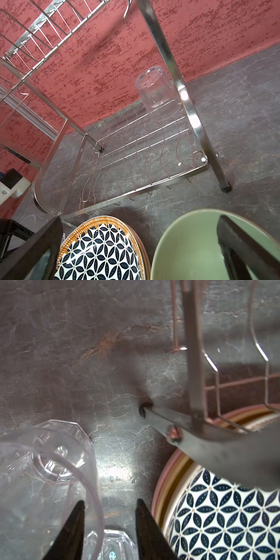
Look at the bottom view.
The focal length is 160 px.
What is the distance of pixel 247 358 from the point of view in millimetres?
178

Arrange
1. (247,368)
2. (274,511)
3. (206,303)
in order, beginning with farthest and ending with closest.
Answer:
1. (274,511)
2. (247,368)
3. (206,303)

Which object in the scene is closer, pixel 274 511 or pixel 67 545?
pixel 67 545

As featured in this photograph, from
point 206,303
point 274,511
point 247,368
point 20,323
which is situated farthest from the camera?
point 274,511

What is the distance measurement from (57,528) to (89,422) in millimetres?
122

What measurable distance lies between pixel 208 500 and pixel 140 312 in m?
0.181

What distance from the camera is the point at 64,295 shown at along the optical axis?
12.5 centimetres

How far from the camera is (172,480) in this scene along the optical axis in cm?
13.3

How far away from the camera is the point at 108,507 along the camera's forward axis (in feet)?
0.574

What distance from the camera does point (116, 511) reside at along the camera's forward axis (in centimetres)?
17.8

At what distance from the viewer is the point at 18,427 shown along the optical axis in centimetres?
13.5

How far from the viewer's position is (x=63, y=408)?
14.2cm

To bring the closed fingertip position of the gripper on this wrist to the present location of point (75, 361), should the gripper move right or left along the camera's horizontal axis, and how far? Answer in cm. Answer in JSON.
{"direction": "left", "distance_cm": 4.1}

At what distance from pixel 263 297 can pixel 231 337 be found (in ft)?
0.135

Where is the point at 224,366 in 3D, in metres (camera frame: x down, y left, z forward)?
(-0.049, -0.080, 0.174)

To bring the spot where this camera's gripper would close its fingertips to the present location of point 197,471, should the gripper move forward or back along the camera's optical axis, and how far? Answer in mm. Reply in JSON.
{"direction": "forward", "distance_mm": 31}

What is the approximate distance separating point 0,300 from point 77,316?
6.6 centimetres

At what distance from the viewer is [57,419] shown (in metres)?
0.143

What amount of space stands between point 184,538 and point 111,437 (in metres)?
0.121

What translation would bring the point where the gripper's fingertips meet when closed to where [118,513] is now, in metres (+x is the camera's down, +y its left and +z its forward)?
(0.050, 0.007, 0.087)

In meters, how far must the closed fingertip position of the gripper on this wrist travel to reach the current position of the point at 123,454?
0.076

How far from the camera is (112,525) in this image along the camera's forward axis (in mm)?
181

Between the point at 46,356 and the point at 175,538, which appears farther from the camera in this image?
the point at 175,538

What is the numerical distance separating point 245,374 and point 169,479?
12.7 centimetres

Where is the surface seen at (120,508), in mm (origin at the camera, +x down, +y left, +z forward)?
(93, 24, 178)

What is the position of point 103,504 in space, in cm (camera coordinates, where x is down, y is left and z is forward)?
(8.8, 4.3, 17.2)

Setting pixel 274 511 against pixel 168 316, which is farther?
pixel 274 511
